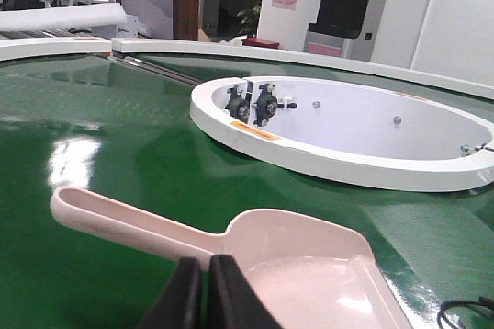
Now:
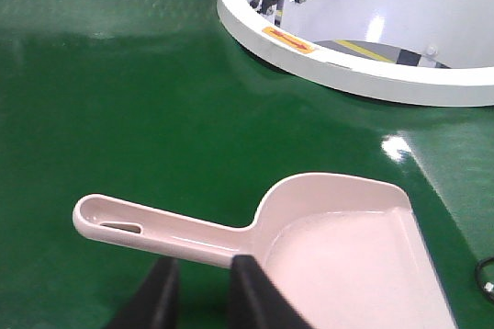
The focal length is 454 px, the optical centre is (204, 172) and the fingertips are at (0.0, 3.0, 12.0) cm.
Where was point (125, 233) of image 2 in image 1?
[101, 219]
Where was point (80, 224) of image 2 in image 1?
[57, 205]
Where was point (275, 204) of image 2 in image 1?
[247, 227]
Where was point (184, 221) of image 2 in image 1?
[159, 221]
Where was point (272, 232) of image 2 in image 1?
[243, 261]
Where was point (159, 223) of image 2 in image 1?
[135, 220]
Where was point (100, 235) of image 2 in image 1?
[76, 220]
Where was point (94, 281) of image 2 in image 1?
[56, 301]
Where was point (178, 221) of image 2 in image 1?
[154, 220]
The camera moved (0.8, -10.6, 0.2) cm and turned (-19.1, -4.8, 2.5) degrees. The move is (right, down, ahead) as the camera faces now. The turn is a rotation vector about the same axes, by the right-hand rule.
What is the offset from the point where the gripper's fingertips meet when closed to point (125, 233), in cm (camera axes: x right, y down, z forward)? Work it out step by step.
Match in image 1: (101, 219)
Lens distortion: small
With the camera's turn undone = (101, 219) rotated by (19.1, 4.8, -2.5) degrees = (138, 70)
Disparity in y = 70 - 233 = -163 px
Pixels from centre = 70 - 172 = -102 px
Depth = (focal length * move down - pixels from centre * move ahead) / disparity = (454 * (-10.6) - (-102) * 0.2) / (-163) = (-4812.4 - (-20.4)) / (-163) = -4792 / (-163) = 29.4 cm
Right of the camera = (x - centre x) * depth / focal length = (125 - 204) * 29.4 / 454 = -5.1 cm
Down from the camera = (y - centre y) * depth / focal length = (233 - 172) * 29.4 / 454 = 4.0 cm
Offset = (right, down, depth) - fingertips = (-5.1, 4.0, 29.4) - (0.0, 3.0, 12.0) = (-5.1, 1.0, 17.4) cm
If I closed now, would that point be between the fingertips? no
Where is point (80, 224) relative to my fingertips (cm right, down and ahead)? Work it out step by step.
Match in image 1: (57, 205)
Lens distortion: small
With the camera's turn undone = (57, 205) rotated by (19.1, 4.8, -2.5) degrees = (93, 58)
Disparity in y = 58 - 224 = -166 px
Pixels from centre = 58 - 172 = -114 px
Depth = (focal length * move down - pixels from centre * move ahead) / disparity = (454 * (-10.6) - (-114) * 0.2) / (-166) = (-4812.4 - (-22.8)) / (-166) = -4789.6 / (-166) = 28.9 cm
Right of the camera = (x - centre x) * depth / focal length = (80 - 204) * 28.9 / 454 = -7.9 cm
Down from the camera = (y - centre y) * depth / focal length = (224 - 172) * 28.9 / 454 = 3.3 cm
Offset = (right, down, depth) - fingertips = (-7.9, 3.3, 28.9) - (0.0, 3.0, 12.0) = (-7.9, 0.3, 16.9) cm
If I closed now, would that point be between the fingertips? no
